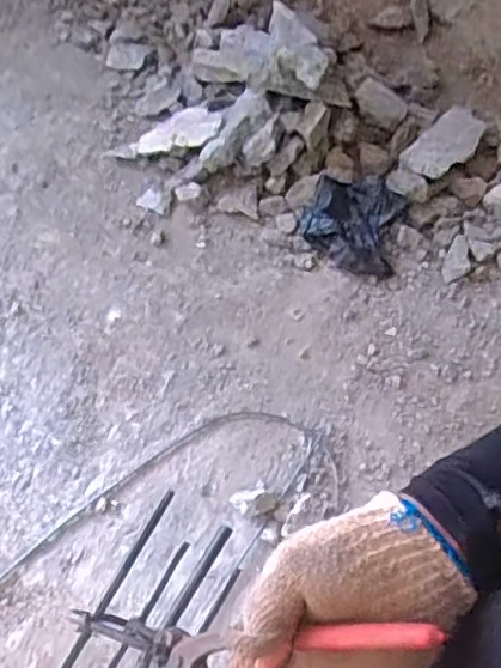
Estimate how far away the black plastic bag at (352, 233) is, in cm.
174.7
